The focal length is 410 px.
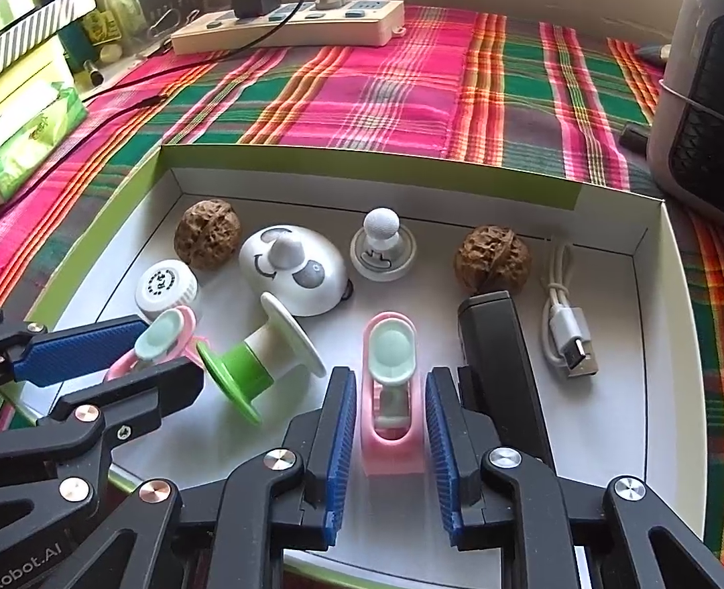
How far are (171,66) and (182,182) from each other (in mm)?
262

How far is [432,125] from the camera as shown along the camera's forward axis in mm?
228

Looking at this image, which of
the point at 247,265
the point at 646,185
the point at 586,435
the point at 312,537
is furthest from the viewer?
the point at 646,185

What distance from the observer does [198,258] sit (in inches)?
6.44

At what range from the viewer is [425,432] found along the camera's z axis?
118 millimetres

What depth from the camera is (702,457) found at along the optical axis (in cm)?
7.7

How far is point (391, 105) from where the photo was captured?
24.4 cm

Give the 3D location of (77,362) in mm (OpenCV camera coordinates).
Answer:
(-104, 26, 123)

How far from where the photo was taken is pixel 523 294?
0.153 metres

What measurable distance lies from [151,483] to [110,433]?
3.8 centimetres

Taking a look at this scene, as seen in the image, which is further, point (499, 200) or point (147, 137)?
point (147, 137)

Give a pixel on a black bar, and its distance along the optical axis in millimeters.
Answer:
(497, 363), 112 millimeters

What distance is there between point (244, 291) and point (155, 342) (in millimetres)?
47

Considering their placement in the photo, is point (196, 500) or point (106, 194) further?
point (106, 194)

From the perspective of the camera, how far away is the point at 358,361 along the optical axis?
14.6 centimetres

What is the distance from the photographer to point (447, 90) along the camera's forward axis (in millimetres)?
254

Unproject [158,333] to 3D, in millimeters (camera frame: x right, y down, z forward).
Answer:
(-73, 15, 135)

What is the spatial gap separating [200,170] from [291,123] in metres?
0.077
